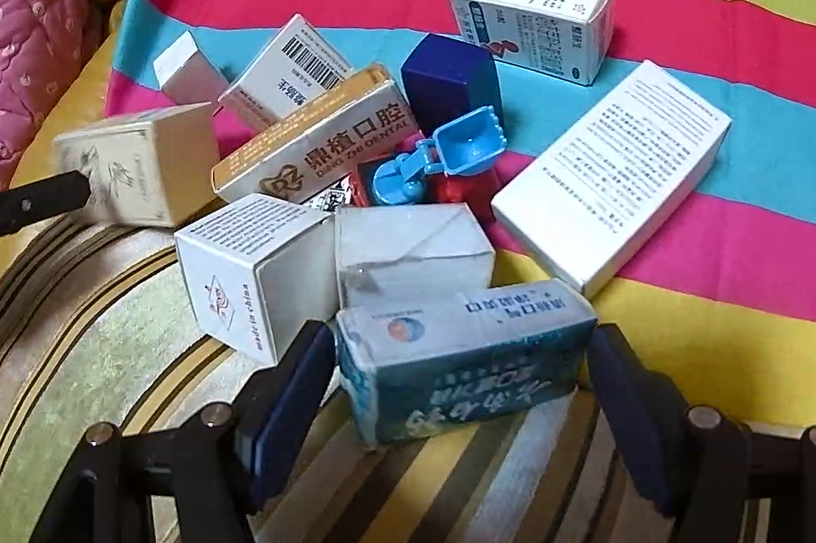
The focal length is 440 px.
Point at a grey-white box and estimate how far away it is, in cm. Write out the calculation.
Pixel: (412, 252)
Edges: (336, 259), (491, 243)
Apparent span = sqrt((491 - 336)^2 + (259 - 243)^2) = 156 px
Physical span ≈ 4.3 cm
Distance from the camera = focal length * physical span / apparent span = 440 * 4.3 / 156 = 12.1 cm
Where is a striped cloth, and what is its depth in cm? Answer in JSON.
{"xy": [777, 108], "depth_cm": 16.4}
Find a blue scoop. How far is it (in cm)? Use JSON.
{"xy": [462, 147], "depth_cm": 13.8}
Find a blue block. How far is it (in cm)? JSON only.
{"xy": [447, 79], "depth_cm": 14.6}
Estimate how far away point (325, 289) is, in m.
0.127
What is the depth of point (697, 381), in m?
0.131
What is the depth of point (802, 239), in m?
0.139
